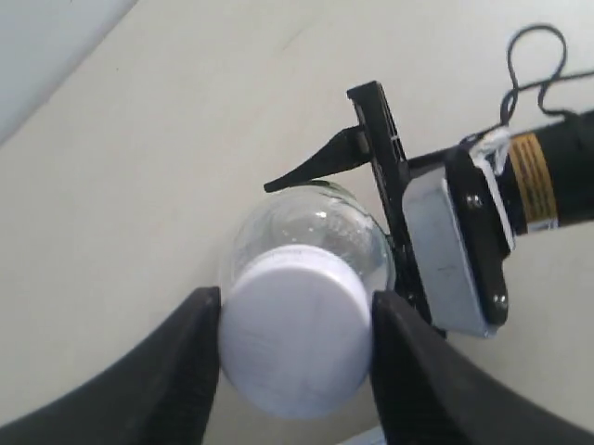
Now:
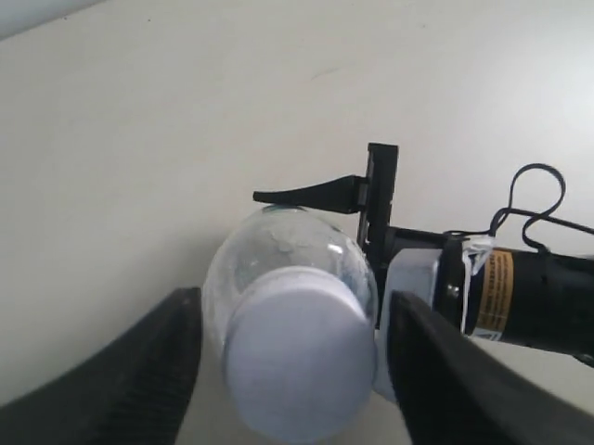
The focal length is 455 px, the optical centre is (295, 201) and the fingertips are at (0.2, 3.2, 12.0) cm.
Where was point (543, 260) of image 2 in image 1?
[572, 125]
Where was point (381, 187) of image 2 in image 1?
[377, 127]
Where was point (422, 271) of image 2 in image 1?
[434, 195]
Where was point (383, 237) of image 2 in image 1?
[398, 174]
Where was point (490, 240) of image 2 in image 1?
[503, 131]
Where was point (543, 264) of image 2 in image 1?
[573, 129]
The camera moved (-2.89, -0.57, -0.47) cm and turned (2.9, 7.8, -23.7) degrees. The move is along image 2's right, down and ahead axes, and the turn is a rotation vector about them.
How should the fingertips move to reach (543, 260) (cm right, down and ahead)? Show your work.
In image 1: (572, 125)
Lens distortion: small
Without the rotation = (572, 125) rotated by (-2.9, -7.8, 23.7) degrees = (496, 249)
Parallax in x = 496 − 543 = -47 px
Pixels from centre = 496 − 295 = 201 px
Depth = (focal length × move right − pixels from centre × move ahead) / parallax = (455 × (-2.89) − 201 × (-0.47)) / (-47) = (-1314.95 − (-94.47)) / (-47) = -1220.48 / (-47) = 26.0 cm
Right of the camera ≈ 14.0 cm
Down from the camera ≈ 3.3 cm
Offset = (right, down, depth) − fingertips = (14.0, 3.3, 26.0) − (0.2, 3.2, 12.0) = (13.8, 0.1, 14.0) cm
Would the fingertips close on that exact spot? no
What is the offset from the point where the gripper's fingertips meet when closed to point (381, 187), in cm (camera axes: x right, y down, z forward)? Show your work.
In image 1: (377, 127)
Lens distortion: small
Without the rotation = (377, 127) rotated by (-2.9, -7.8, 23.7) degrees = (333, 177)
Parallax in x = 333 − 381 = -48 px
Pixels from centre = 333 − 295 = 38 px
Depth = (focal length × move right − pixels from centre × move ahead) / parallax = (455 × (-2.89) − 38 × (-0.47)) / (-48) = (-1314.95 − (-17.86)) / (-48) = -1297.09 / (-48) = 27.0 cm
Right of the camera = (x − centre x) × depth / focal length = (381 − 295) × 27.0 / 455 = 5.1 cm
Down from the camera = (y − centre y) × depth / focal length = (187 − 201) × 27.0 / 455 = -0.8 cm
Offset = (right, down, depth) − fingertips = (5.1, -0.8, 27.0) − (0.2, 3.2, 12.0) = (4.9, -4.0, 15.0) cm
Would the fingertips close on that exact spot? no
